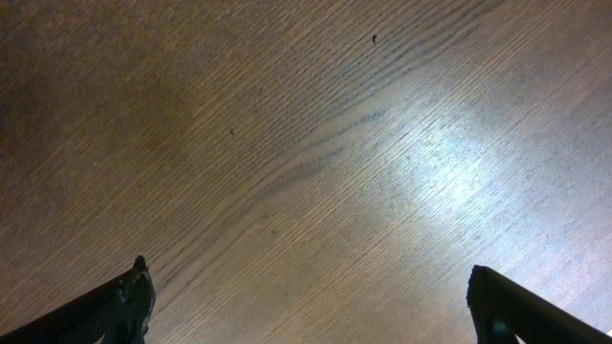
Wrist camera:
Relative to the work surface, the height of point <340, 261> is 0.0 cm.
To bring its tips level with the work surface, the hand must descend 9.8 cm.
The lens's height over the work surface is 17.4 cm.
